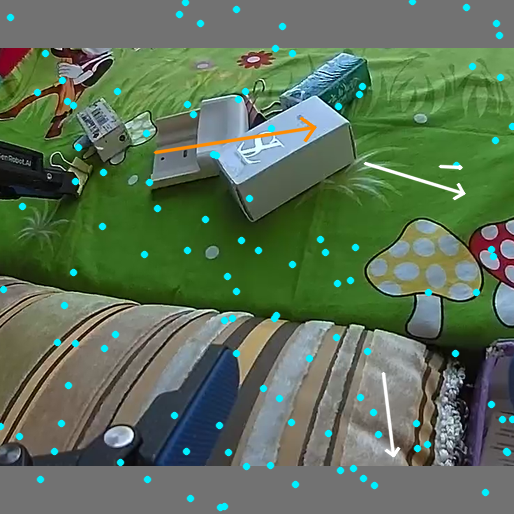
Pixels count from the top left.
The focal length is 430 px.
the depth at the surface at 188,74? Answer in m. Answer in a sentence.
The surface at 188,74 sits about 0.418 metres away.
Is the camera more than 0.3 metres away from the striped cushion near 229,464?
No
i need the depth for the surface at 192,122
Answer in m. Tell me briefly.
Approximately 0.337 metres.
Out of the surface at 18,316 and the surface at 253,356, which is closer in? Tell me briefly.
Going with the surface at 253,356.
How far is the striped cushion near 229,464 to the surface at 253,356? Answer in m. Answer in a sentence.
I get 0.054 metres.
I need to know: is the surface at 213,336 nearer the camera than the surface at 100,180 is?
Yes
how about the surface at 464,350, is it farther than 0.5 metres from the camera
No
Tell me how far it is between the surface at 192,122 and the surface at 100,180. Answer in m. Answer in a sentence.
That's roughly 0.096 metres.
